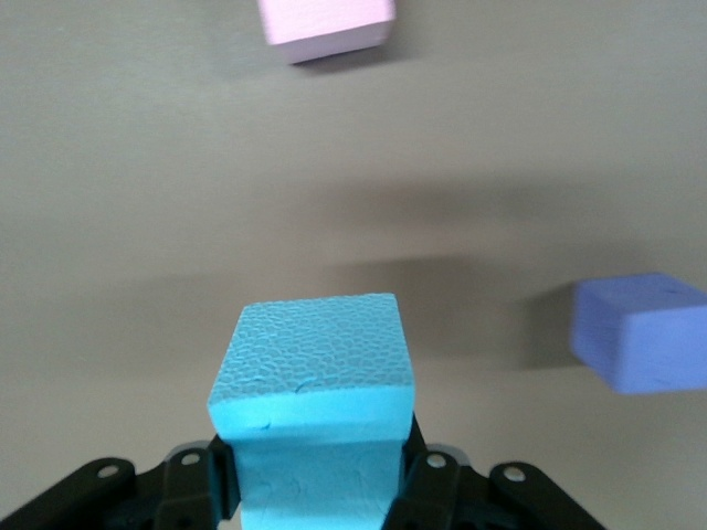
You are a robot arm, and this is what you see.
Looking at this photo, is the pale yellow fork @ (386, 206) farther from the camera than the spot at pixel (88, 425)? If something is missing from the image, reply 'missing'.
missing
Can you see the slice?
no
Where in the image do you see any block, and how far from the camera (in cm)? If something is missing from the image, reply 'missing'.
(316, 404), 11.6 cm
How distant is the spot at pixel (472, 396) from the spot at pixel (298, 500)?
approximately 24.6 cm
